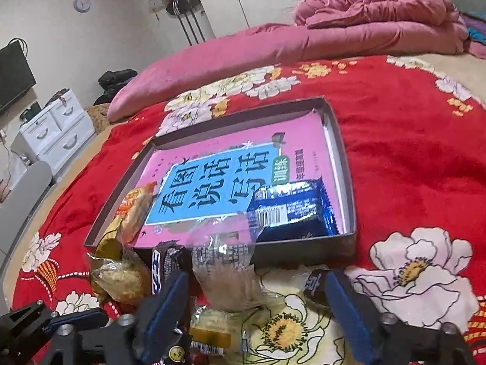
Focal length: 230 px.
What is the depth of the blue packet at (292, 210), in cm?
18.6
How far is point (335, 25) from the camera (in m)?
0.487
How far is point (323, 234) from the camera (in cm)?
16.8
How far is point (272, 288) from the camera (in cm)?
16.8
